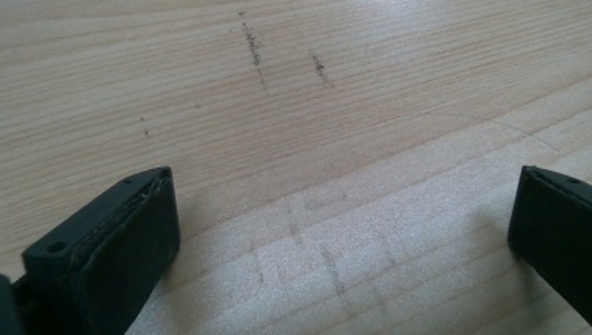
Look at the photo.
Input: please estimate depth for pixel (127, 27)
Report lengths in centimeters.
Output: 14.1 cm
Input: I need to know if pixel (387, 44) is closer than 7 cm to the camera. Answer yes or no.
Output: No
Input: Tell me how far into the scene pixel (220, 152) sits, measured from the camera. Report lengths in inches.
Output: 4.6 in
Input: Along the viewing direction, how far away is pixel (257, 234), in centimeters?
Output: 10.5 cm
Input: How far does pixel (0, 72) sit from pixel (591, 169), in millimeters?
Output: 216 mm
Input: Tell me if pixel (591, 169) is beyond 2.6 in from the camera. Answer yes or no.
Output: Yes
